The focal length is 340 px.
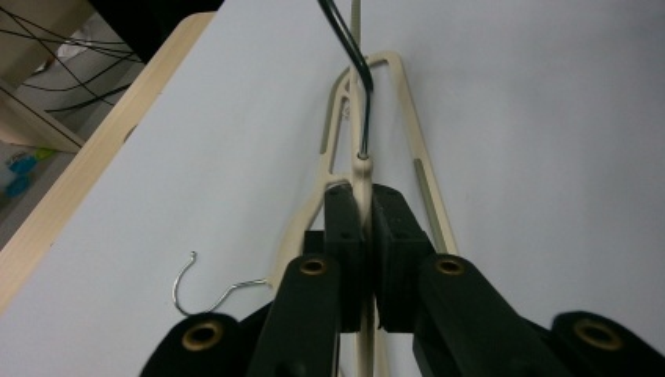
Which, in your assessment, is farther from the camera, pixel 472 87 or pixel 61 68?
pixel 61 68

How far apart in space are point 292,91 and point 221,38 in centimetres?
16.6

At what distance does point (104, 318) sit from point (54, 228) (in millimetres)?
164

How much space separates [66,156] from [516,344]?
6.183 feet

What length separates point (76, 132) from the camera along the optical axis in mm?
1547

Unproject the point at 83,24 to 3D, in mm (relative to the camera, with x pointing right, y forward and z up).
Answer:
(-1109, 1504, 732)

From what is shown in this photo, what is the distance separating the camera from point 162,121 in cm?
37.9

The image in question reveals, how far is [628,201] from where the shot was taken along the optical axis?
0.22 m

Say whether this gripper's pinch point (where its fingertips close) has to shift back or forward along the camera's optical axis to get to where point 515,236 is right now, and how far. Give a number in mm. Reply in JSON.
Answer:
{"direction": "forward", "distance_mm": 108}

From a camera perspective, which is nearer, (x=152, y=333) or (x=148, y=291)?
(x=152, y=333)

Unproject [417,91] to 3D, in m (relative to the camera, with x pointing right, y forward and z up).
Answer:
(0.077, 0.307, 0.087)

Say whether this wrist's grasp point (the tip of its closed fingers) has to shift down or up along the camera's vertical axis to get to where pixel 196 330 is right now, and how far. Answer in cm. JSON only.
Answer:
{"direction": "down", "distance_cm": 1.7}

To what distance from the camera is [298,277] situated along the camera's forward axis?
0.222ft

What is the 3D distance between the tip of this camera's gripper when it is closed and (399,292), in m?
0.04

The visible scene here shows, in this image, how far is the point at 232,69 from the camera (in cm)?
39.6

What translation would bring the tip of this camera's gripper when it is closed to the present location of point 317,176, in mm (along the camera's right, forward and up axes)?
(-22, 168, 17)

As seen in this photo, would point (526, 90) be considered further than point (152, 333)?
Yes

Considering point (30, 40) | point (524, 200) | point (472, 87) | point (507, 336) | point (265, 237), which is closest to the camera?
point (507, 336)

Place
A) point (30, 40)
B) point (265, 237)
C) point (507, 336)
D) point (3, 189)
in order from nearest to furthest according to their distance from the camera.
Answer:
point (507, 336)
point (265, 237)
point (30, 40)
point (3, 189)

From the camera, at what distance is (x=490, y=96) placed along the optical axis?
0.28 meters

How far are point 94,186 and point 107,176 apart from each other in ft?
0.05

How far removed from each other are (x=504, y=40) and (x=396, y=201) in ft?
0.97

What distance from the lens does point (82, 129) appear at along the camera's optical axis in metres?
1.55

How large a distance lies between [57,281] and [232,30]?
342mm

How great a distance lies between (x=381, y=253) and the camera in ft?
0.27

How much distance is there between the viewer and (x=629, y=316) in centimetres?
18.6

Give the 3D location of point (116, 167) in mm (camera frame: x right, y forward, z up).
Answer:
(-228, 358, 23)
